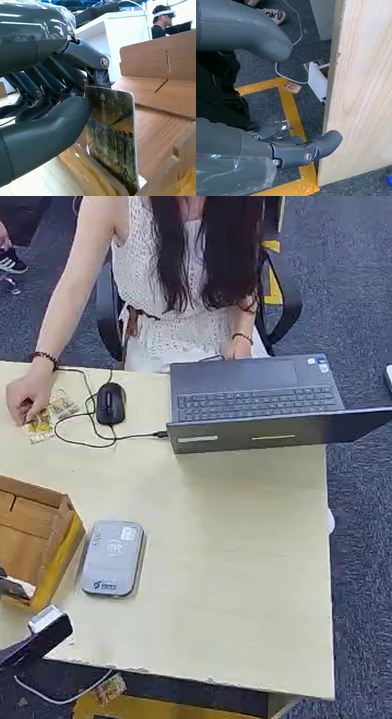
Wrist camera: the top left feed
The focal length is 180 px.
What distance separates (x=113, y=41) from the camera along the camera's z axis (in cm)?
50.2

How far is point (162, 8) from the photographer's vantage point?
5.804 ft

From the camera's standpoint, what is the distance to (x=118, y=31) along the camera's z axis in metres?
0.508

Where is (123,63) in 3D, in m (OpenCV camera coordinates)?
(0.045, -0.062, 0.313)

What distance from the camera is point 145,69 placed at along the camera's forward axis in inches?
11.19

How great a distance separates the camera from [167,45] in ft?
0.786

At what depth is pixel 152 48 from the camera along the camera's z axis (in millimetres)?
258

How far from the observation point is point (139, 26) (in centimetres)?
53.7

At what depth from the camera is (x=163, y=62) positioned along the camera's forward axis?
254 mm

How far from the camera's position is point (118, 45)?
509 mm
